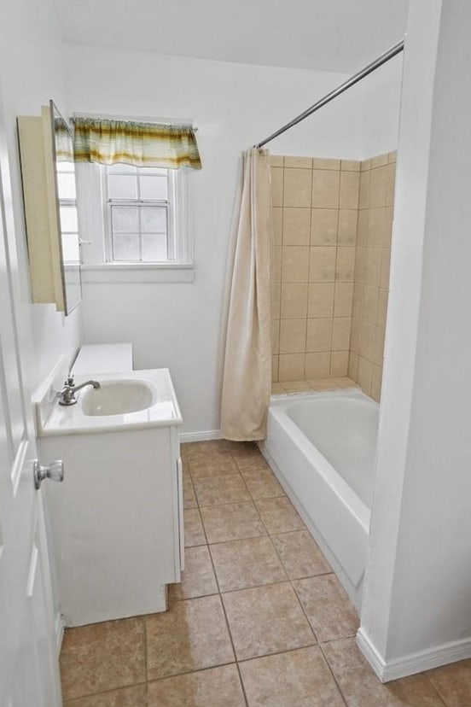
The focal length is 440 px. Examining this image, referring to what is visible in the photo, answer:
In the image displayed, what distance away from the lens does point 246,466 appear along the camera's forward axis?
9.46ft

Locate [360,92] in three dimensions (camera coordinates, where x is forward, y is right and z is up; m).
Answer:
(2.89, 0.84, 1.75)

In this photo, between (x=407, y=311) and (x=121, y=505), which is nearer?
(x=407, y=311)

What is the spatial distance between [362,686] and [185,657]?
0.61 meters

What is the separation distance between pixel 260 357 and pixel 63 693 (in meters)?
1.92

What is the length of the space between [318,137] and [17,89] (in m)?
2.03

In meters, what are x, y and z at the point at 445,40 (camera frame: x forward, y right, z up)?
(1.07, 0.52, 0.78)

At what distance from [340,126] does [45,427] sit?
8.64 ft

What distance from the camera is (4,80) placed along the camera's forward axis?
1314mm

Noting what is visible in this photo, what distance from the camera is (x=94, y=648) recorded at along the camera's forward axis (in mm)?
1646

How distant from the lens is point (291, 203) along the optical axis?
117 inches

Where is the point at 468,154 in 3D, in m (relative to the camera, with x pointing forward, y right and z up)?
(1.15, 0.62, 0.53)

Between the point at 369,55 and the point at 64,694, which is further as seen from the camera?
the point at 369,55

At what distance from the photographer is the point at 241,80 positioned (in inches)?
107

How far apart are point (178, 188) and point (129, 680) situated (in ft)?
8.32

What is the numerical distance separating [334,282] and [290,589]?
2037mm

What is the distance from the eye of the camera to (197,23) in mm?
2218

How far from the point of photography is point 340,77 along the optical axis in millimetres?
2852

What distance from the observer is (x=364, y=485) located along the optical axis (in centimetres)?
258

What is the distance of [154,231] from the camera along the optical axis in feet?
9.49

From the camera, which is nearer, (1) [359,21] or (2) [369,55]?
(1) [359,21]

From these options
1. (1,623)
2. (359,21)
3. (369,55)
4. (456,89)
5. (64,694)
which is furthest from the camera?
(369,55)

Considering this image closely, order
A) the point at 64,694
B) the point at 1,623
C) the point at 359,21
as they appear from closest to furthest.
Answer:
the point at 1,623, the point at 64,694, the point at 359,21
